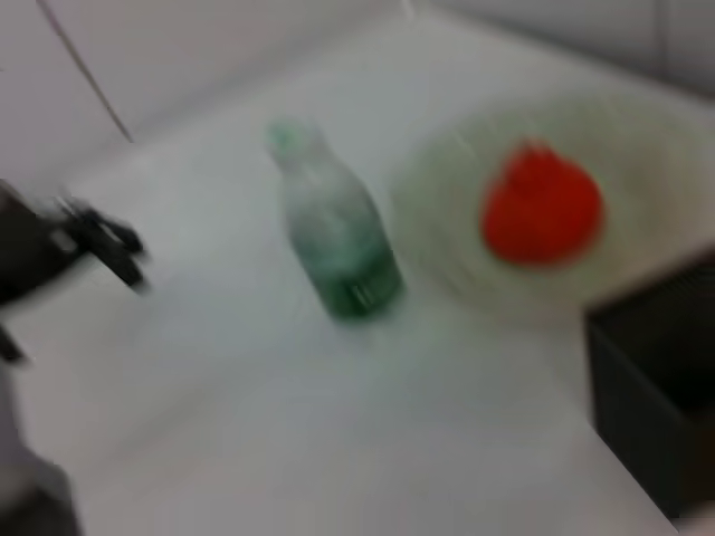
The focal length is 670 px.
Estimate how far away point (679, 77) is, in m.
0.628
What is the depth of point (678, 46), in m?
0.614
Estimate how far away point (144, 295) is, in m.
0.603
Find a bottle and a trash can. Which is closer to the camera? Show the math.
Bottle: pixel (336, 231), depth ≈ 41.9 cm
Trash can: pixel (651, 340), depth ≈ 34.6 cm
Compare the depths: 34.6 < 41.9
Closer to the camera: trash can
